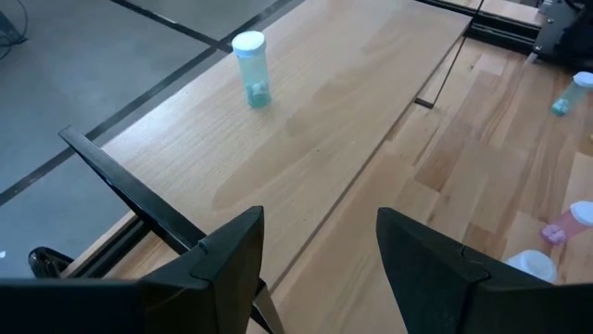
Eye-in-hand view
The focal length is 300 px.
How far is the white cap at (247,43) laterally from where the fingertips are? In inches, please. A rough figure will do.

About 2 in left, I think.

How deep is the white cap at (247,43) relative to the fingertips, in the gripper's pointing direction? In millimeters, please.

Approx. 161 mm.

